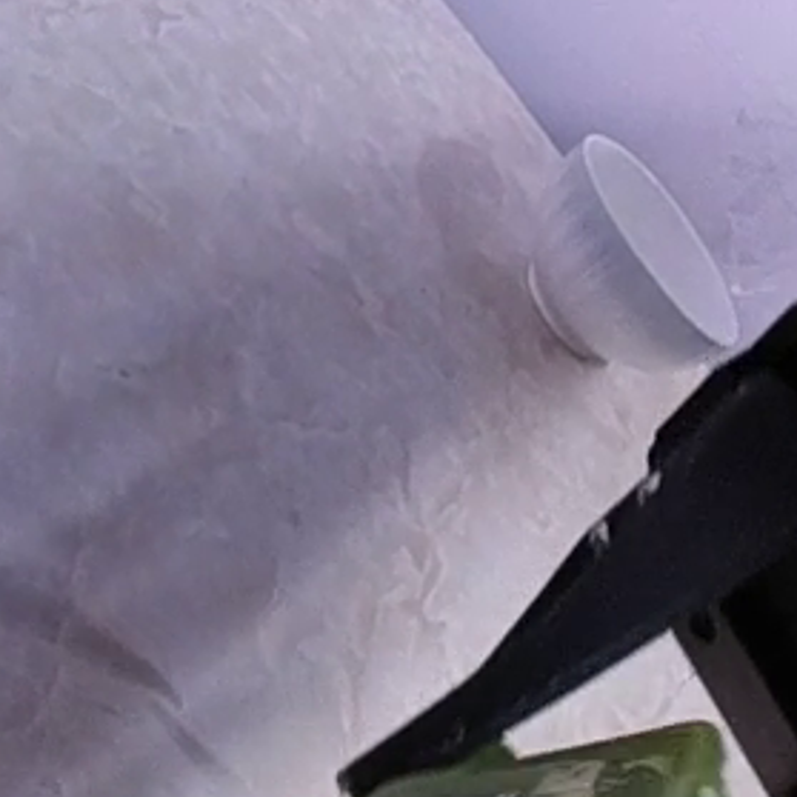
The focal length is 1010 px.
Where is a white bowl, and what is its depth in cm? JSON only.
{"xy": [627, 287], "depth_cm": 40.9}
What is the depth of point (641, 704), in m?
0.34
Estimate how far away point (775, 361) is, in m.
0.15
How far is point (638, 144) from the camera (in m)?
0.67
